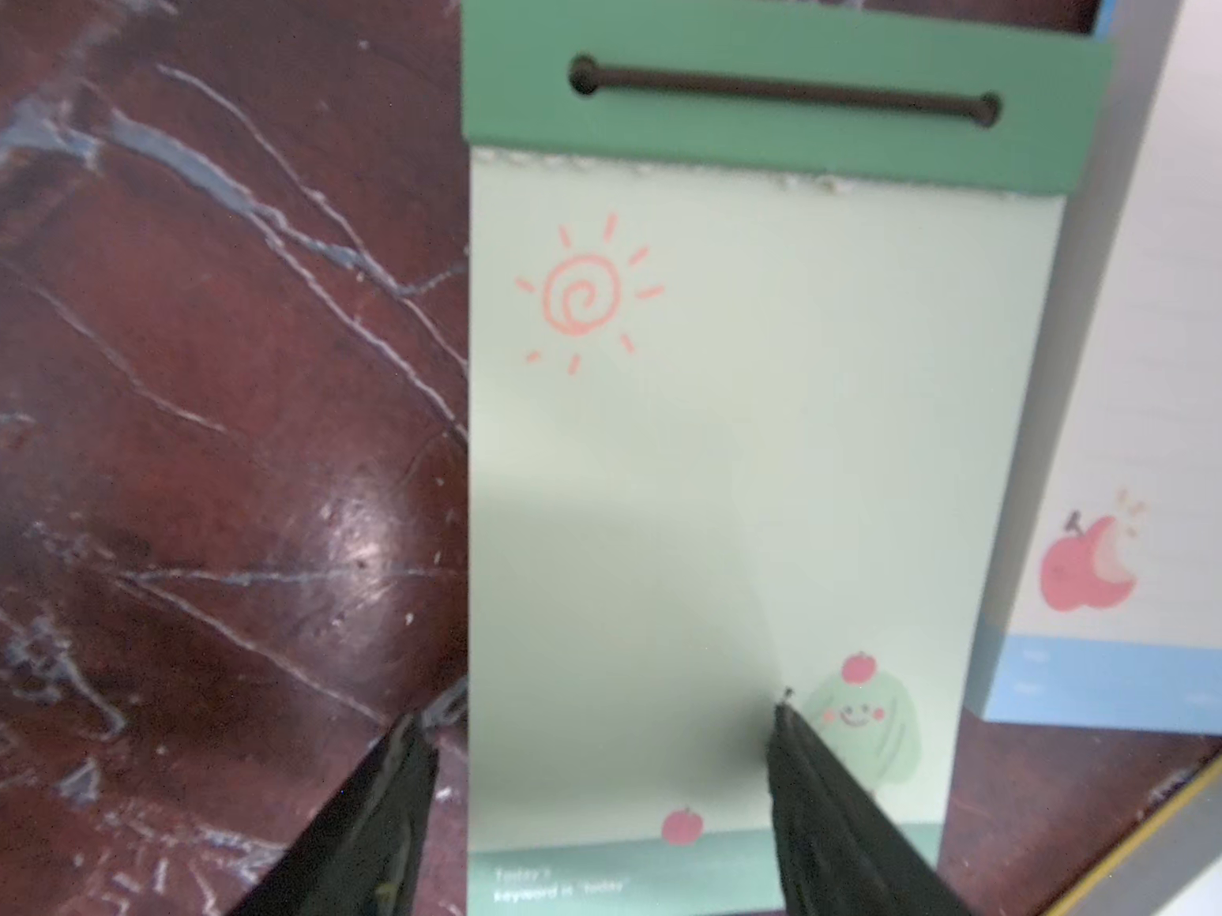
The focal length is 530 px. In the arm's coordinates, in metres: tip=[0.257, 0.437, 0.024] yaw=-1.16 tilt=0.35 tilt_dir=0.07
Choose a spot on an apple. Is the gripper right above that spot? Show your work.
Apple: at (682, 825)
Where the gripper would land: (596, 738)
Error right in the image ≈ 0.017 m
Error up in the image ≈ -0.017 m
Image right, in the arm's axes = (cos(yaw), sin(yaw)) = (cos(-1.16), sin(-1.16)) = (0.399, -0.917)
Image up, in the arm's axes = (-sin(yaw), cos(yaw)) = (0.917, 0.399)
Move = error right × image right + error up × image up = 0.017 × (0.399, -0.917) + (-0.017) × (0.917, 0.399) = (-0.009, -0.022) m
New position = tip + move = (0.257, 0.437) + (-0.009, -0.022) = (0.248, 0.415) m
Distance to move = √((-0.009)² + (-0.022)²) = 0.024 m
Lined up (within 0.02 m)? 0.024 ≥ 0.02, so no
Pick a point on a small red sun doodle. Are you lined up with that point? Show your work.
Small red sun doodle: at (582, 292)
Where the gripper would land: (596, 738)
Error right in the image ≈ -0.004 m
Error up in the image ≈ 0.071 m
Image right, in the arm's axes = (cos(yaw), sin(yaw)) = (cos(-1.16), sin(-1.16)) = (0.399, -0.917)
Image up, in the arm's axes = (-sin(yaw), cos(yaw)) = (0.917, 0.399)
Move = error right × image right + error up × image up = -0.004 × (0.399, -0.917) + 0.071 × (0.917, 0.399) = (0.064, 0.032) m
New position = tip + move = (0.257, 0.437) + (0.064, 0.032) = (0.321, 0.469) m
Distance to move = √(0.064² + 0.032²) = 0.072 m
Lined up (within 0.02 m)? 0.072 ≥ 0.02, so no
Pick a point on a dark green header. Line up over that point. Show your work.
Dark green header: at (539, 19)
Where the gripper would land: (596, 738)
Error right in the image ≈ -0.010 m
Error up in the image ≈ 0.102 m
Image right, in the arm's axes = (cos(yaw), sin(yaw)) = (cos(-1.16), sin(-1.16)) = (0.399, -0.917)
Image up, in the arm's axes = (-sin(yaw), cos(yaw)) = (0.917, 0.399)
Move = error right × image right + error up × image up = -0.010 × (0.399, -0.917) + 0.102 × (0.917, 0.399) = (0.090, 0.050) m
New position = tip + move = (0.257, 0.437) + (0.090, 0.050) = (0.347, 0.487) m
Distance to move = √(0.090² + 0.050²) = 0.103 m
Lined up before moving (within 0.02 m)? 0.103 ≥ 0.02, so no
